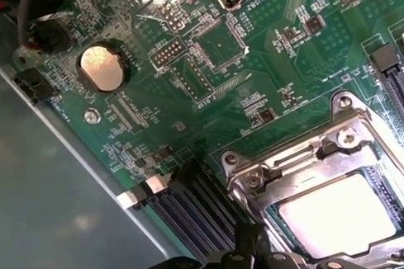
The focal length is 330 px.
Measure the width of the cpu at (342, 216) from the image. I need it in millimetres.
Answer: 43 mm
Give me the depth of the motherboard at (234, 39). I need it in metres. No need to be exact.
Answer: 0.13 m
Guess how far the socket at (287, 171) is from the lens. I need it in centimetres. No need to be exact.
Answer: 14 cm
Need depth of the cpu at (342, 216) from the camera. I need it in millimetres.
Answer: 147 mm
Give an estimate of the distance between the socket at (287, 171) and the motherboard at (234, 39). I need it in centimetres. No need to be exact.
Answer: 6 cm
